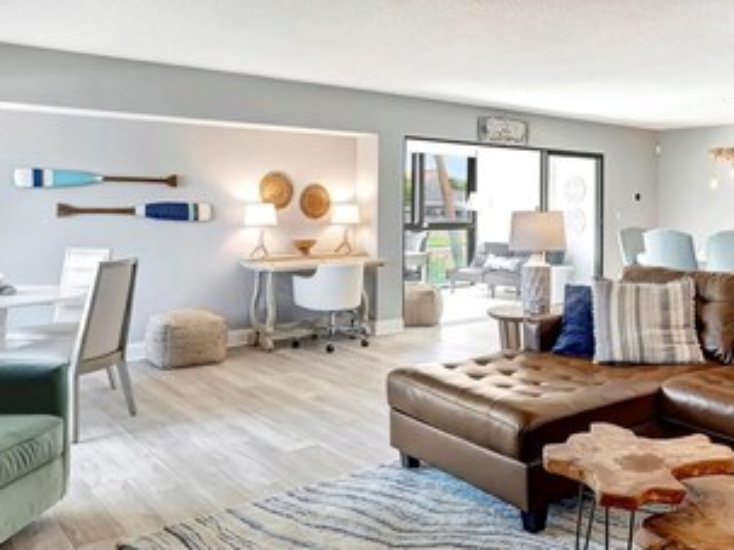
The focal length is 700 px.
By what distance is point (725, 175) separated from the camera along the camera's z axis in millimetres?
8120

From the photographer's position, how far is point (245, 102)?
5.71m

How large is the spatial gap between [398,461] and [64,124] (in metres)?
3.87

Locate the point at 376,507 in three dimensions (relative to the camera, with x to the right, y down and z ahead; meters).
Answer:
(0.06, 0.92, 2.87)

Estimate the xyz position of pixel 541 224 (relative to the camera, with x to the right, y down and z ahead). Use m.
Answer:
(1.29, -0.38, 4.95)

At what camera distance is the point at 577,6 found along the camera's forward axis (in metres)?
3.56

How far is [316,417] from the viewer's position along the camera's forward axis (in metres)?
4.20

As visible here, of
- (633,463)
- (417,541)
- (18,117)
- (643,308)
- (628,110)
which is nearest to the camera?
(633,463)

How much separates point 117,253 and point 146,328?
2.10ft

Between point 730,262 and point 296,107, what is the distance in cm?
390

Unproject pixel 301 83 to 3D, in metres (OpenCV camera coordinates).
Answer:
(-0.52, -1.64, 5.97)

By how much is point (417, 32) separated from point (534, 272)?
1.71m

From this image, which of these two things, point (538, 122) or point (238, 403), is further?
point (538, 122)

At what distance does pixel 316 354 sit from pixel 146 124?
2.32 meters

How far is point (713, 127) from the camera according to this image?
8.24 metres

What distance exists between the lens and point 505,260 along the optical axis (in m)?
8.29

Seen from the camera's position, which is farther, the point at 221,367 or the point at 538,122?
the point at 538,122

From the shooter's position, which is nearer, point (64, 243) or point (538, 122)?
point (64, 243)

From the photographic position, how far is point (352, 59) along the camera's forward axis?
16.4ft

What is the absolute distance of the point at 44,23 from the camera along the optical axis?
4.27 metres

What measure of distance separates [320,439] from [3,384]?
4.88 ft

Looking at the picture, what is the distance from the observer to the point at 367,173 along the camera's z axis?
263 inches

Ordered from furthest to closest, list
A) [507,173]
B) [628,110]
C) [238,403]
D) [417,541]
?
[507,173] → [628,110] → [238,403] → [417,541]
